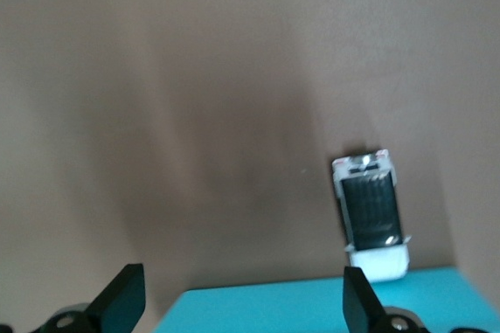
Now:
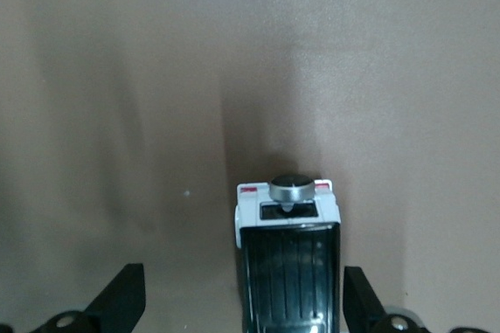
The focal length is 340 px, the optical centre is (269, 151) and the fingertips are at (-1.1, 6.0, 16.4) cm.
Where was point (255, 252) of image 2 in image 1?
[348, 191]
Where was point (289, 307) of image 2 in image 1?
[370, 219]
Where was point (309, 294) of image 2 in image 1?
[380, 212]
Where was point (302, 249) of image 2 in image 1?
[374, 186]
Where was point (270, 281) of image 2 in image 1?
[358, 206]
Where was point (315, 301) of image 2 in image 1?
[385, 216]
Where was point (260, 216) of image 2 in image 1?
[349, 173]
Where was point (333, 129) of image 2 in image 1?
[384, 121]
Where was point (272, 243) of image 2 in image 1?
[356, 185]
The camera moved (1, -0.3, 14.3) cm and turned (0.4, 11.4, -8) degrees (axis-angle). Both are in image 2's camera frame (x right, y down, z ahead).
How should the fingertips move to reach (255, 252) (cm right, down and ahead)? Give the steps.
Same point in image 1: (348, 191)
Lens distortion: small
With the camera's turn undone = (348, 191) rotated by (-0.4, -11.4, 8) degrees = (273, 198)
Parallax in y = 198 - 252 = -54 px
Pixels from centre = 198 - 151 = 47 px
Depth = (focal length * move down - pixels from centre * move ahead) / parallax = (340 * (-0.3) - 47 * 14.3) / (-54) = (-102 - 672.1) / (-54) = -774.1 / (-54) = 14.3 cm
Right of the camera = (x - centre x) * depth / focal length = (255 - 269) * 14.3 / 340 = -0.6 cm
Down from the camera = (y - centre y) * depth / focal length = (252 - 151) * 14.3 / 340 = 4.2 cm
From the fingertips = (right, down, depth) - fingertips = (-0.6, 4.2, 14.3) - (-1.1, 6.0, 16.4) = (0.5, -1.8, -2.1) cm
Between the fingers? no
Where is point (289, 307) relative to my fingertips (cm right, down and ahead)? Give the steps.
Same point in image 1: (370, 219)
Lens distortion: small
With the camera's turn undone = (370, 219) rotated by (-0.4, -11.4, 8) degrees = (290, 227)
Parallax in y = 227 - 307 = -80 px
Pixels from centre = 227 - 151 = 76 px
Depth = (focal length * move down - pixels from centre * move ahead) / parallax = (340 * (-0.3) - 76 * 14.3) / (-80) = (-102 - 1086.8) / (-80) = -1188.8 / (-80) = 14.9 cm
Right of the camera = (x - centre x) * depth / focal length = (289 - 269) * 14.9 / 340 = 0.9 cm
Down from the camera = (y - centre y) * depth / focal length = (307 - 151) * 14.9 / 340 = 6.8 cm
From the fingertips = (right, down, depth) - fingertips = (0.9, 6.8, 14.9) - (-1.1, 6.0, 16.4) = (2.0, 0.8, -1.5) cm
Between the fingers? yes
